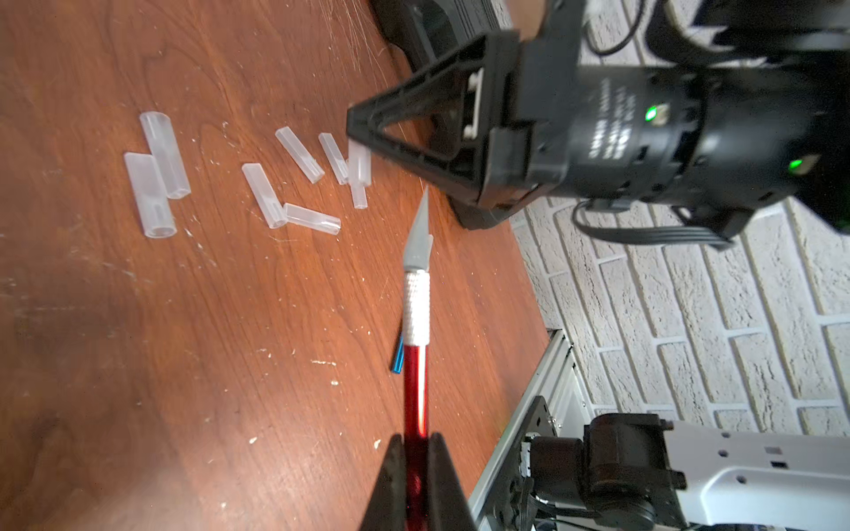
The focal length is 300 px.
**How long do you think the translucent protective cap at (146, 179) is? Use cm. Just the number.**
4.2

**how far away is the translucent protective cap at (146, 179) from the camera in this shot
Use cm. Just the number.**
14.9

